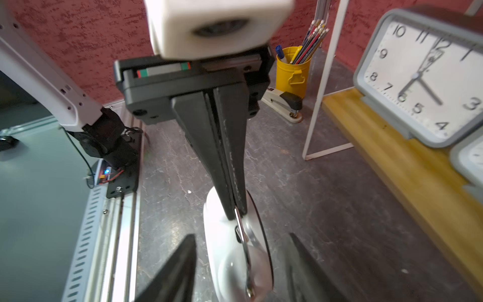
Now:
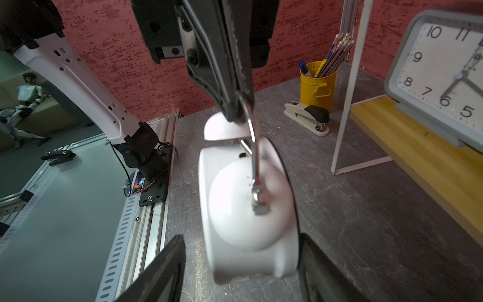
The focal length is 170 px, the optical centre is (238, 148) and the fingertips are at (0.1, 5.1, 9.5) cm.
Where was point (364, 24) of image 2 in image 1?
[341, 17]
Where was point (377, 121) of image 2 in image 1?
[345, 112]
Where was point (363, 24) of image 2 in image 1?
[340, 17]
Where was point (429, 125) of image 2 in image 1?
[387, 119]
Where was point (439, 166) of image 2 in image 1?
[393, 156]
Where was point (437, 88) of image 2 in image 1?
[397, 85]
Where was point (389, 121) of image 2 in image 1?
[355, 113]
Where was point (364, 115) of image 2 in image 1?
[334, 106]
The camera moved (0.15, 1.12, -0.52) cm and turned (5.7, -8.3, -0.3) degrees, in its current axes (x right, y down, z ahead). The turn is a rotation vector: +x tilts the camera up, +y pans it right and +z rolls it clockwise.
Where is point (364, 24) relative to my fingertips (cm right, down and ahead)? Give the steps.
Match in image 1: (341, 17)
Lens distortion: small
Without the rotation = (341, 17) rotated by (-5.7, 8.3, 0.3) degrees = (370, 31)
Parallax in y = 31 - 24 = 7 px, too small to triangulate
Estimated depth ~ 18.5 cm
Right of the camera ~ 13.8 cm
Down from the camera ~ -12.6 cm
Offset = (right, down, depth) - fingertips = (13.8, -12.6, 18.5) - (0.1, 5.1, 9.5) = (13.7, -17.7, 9.0) cm
If I closed now, would that point be between the fingertips? no
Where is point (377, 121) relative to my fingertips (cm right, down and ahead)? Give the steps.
Match in image 1: (345, 112)
Lens distortion: small
Without the rotation = (345, 112) rotated by (-5.7, 8.3, 0.3) degrees = (381, 127)
Parallax in y = 127 - 121 = 6 px, too small to triangulate
Estimated depth ~ 23.4 cm
Right of the camera ~ 19.2 cm
Down from the camera ~ -3.4 cm
Offset = (right, down, depth) - fingertips = (19.2, -3.4, 23.4) - (0.1, 5.1, 9.5) = (19.1, -8.5, 13.9) cm
If I closed now, would that point be between the fingertips? no
